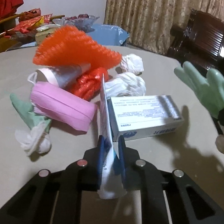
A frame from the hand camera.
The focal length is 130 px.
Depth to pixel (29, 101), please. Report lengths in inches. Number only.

7.8

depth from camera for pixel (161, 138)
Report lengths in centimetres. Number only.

17.5

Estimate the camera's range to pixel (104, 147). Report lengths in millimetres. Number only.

109

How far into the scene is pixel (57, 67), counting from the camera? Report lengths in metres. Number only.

0.161

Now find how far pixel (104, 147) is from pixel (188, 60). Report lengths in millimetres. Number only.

1242

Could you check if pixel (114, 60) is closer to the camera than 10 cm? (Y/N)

N

